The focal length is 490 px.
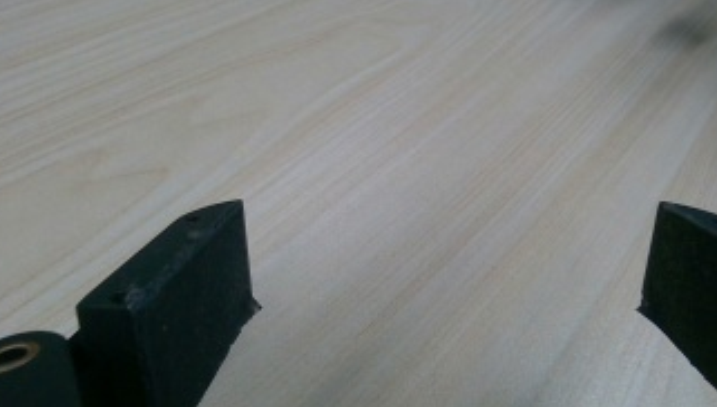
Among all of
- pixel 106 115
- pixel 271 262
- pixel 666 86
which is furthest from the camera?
pixel 666 86

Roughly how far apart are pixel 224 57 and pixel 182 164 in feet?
0.197

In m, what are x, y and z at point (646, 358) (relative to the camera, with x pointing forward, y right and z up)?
(0.131, 0.082, -0.044)

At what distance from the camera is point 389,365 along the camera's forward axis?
0.128 m

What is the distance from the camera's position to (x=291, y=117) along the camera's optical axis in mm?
184

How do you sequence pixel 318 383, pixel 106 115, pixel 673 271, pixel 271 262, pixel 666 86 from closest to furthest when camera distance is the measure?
1. pixel 673 271
2. pixel 318 383
3. pixel 271 262
4. pixel 106 115
5. pixel 666 86

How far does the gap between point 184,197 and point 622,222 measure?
14.6 cm

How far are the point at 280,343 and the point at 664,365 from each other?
4.21 inches

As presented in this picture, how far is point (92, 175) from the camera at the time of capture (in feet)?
0.535

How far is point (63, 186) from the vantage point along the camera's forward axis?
16.0 cm

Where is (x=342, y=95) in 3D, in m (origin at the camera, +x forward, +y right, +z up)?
(0.193, -0.006, 0.043)

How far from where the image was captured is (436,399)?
12.3 cm

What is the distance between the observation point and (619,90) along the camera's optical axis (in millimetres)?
206

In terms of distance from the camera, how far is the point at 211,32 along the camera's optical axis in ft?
0.701

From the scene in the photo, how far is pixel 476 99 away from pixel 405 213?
2.69 inches

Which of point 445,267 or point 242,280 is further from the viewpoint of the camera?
point 445,267

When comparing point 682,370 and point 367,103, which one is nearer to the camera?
point 682,370

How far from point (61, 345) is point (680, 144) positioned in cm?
21.3

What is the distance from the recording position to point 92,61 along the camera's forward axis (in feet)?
0.648

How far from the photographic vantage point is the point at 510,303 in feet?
0.460

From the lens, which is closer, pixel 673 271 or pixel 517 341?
pixel 673 271

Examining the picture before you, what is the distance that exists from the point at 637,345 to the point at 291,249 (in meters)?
0.105

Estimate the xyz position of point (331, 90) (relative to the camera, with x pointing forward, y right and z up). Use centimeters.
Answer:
(19.5, -1.0, 4.5)
